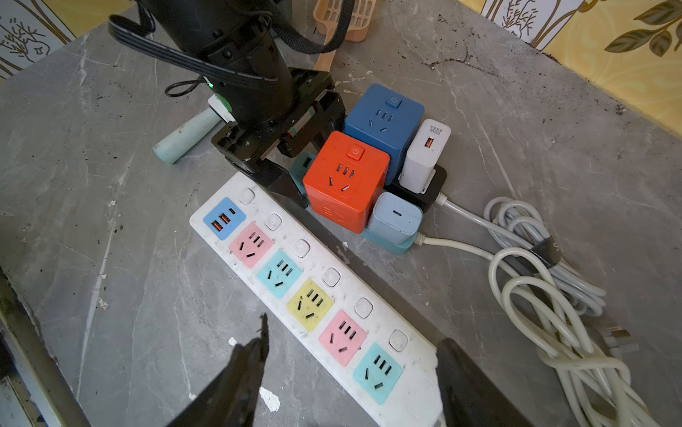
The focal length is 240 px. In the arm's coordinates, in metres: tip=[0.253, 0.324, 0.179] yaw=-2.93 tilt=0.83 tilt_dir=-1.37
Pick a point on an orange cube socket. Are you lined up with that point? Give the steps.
Orange cube socket: at (347, 182)
Going straight down, the gripper lands at: (346, 330)
Error right in the image ≈ -0.001 m
Error up in the image ≈ 0.111 m
Image right, in the arm's axes = (cos(yaw), sin(yaw)) = (cos(-2.93), sin(-2.93)) = (-0.978, -0.210)
Image up, in the arm's axes = (-sin(yaw), cos(yaw)) = (0.210, -0.978)
Move = error right × image right + error up × image up = -0.001 × (-0.978, -0.210) + 0.111 × (0.210, -0.978) = (0.024, -0.108) m
Goal = tip + move = (0.253, 0.324) + (0.024, -0.108) = (0.277, 0.216) m
Distance to move = √(0.024² + (-0.108)²) = 0.111 m
Lined up (within 0.02 m)? 0.111 ≥ 0.02, so no
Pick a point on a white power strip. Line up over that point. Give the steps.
White power strip: at (306, 293)
Going straight down, the gripper lands at: (346, 330)
Error right in the image ≈ -0.039 m
Error up in the image ≈ 0.031 m
Image right, in the arm's axes = (cos(yaw), sin(yaw)) = (cos(-2.93), sin(-2.93)) = (-0.978, -0.210)
Image up, in the arm's axes = (-sin(yaw), cos(yaw)) = (0.210, -0.978)
Move = error right × image right + error up × image up = -0.039 × (-0.978, -0.210) + 0.031 × (0.210, -0.978) = (0.045, -0.022) m
Goal = tip + move = (0.253, 0.324) + (0.045, -0.022) = (0.298, 0.302) m
Distance to move = √(0.045² + (-0.022)²) = 0.050 m
Lined up to begin with (within 0.02 m)? 0.050 ≥ 0.02, so no
